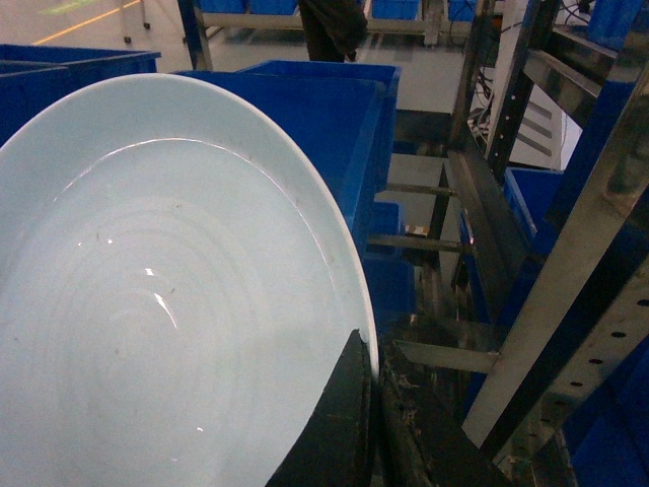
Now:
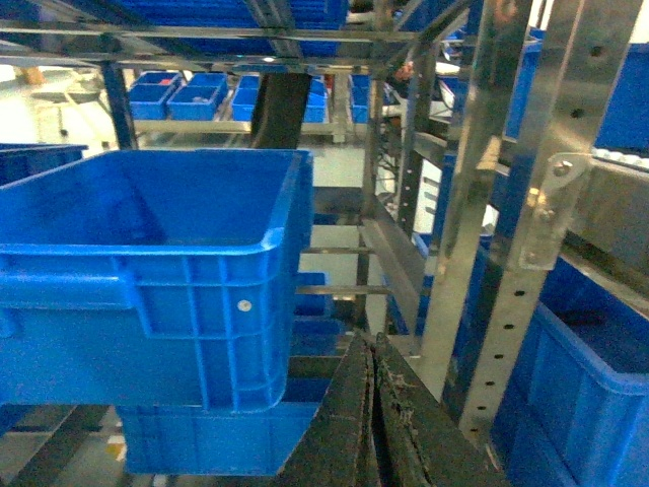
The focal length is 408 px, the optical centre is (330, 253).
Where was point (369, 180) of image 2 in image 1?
[462, 104]
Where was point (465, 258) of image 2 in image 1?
[581, 259]
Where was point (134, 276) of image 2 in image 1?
hidden
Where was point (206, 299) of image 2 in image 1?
hidden
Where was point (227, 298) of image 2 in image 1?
hidden
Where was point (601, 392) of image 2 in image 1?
out of view
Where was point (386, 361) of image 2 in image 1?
on the gripper
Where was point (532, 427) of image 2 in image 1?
[617, 429]
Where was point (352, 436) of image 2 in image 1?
on the gripper
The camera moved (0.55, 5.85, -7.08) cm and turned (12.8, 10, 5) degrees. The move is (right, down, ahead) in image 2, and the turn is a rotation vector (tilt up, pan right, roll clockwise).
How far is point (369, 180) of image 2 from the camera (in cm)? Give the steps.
Match in image 1: (462, 104)
Lens distortion: small
With the camera's turn undone = (462, 104) rotated by (-12.8, -10, -5) degrees = (373, 198)
Parallax in y = 198 - 180 = 18 px
Pixels from centre = 198 - 253 = -55 px
Depth = (focal length · move down - pixels from centre · move ahead) / parallax = (408 · 5.85 - (-55) · (-7.08)) / 18 = (2386.8 - 389.4) / 18 = 1997.4 / 18 = 111.0 cm
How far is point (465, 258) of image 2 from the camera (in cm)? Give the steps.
Match in image 1: (581, 259)
Lens distortion: small
With the camera's turn undone = (581, 259) rotated by (-12.8, -10, -5) degrees = (499, 330)
Parallax in y = 330 - 258 = 72 px
Pixels from centre = 330 - 253 = 77 px
Depth = (focal length · move down - pixels from centre · move ahead) / parallax = (408 · 5.85 - 77 · (-7.08)) / 72 = (2386.8 - (-545.16)) / 72 = 2931.96 / 72 = 40.7 cm
